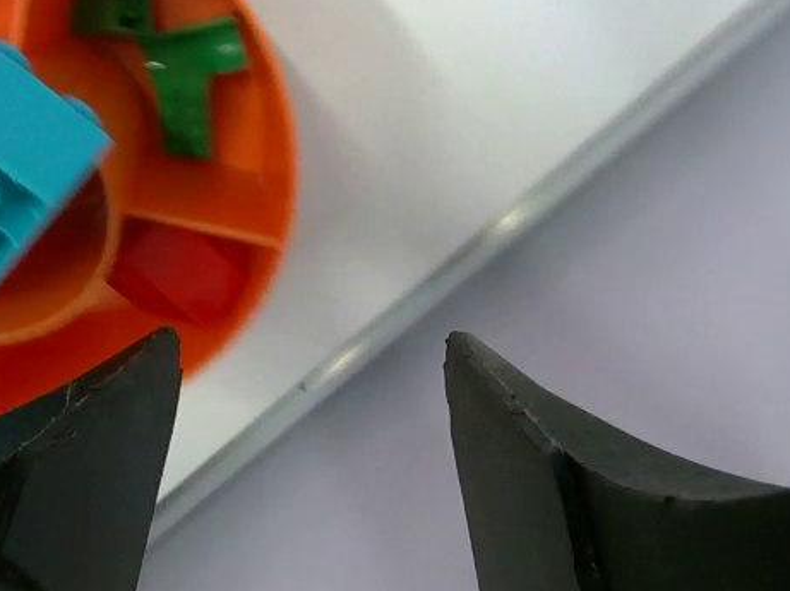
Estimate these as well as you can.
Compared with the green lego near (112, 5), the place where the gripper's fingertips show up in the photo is lower.
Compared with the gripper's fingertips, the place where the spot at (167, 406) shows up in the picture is lower.
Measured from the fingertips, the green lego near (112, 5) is 120 millimeters away.
